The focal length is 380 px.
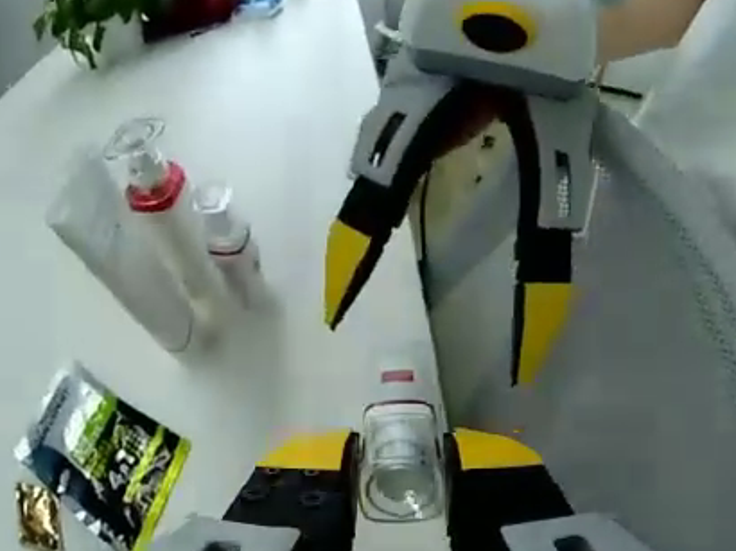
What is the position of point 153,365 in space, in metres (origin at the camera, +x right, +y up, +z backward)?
(-0.180, -0.076, -0.277)

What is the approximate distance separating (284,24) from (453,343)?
2.670ft

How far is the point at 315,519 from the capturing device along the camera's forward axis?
0.216 feet

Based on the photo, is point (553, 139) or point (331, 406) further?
point (331, 406)

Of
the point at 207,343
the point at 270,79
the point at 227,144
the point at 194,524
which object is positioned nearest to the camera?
the point at 194,524

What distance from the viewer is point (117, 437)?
0.236m

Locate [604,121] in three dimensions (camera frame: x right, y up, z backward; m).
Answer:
(0.148, 0.096, -0.191)

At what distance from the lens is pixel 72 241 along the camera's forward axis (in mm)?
138

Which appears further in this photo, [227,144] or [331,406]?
[227,144]

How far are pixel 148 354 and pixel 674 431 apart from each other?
0.394 meters

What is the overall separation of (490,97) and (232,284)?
0.215 m

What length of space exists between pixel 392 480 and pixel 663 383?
182mm

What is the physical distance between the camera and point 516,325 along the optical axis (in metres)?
0.160

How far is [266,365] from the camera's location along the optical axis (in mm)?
286

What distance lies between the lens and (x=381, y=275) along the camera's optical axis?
0.337 m

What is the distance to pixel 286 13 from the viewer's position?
0.792 meters

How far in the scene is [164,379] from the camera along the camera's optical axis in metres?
0.271
